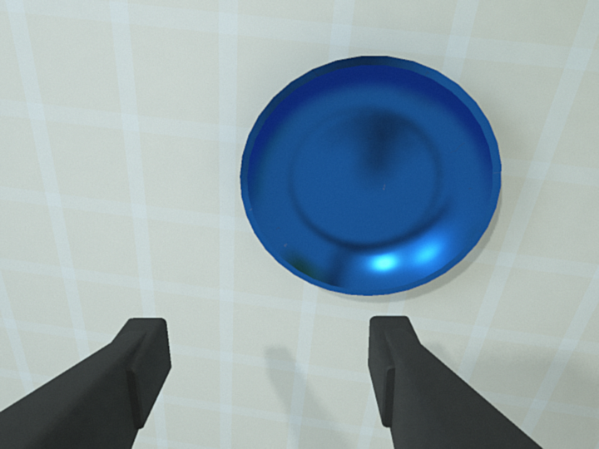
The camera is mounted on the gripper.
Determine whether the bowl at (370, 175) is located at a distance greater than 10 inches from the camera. No
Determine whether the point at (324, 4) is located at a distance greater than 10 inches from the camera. No
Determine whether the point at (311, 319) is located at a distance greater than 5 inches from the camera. Yes
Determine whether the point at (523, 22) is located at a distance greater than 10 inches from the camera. No
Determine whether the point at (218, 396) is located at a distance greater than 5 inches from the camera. Yes
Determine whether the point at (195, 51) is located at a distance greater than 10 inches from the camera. No
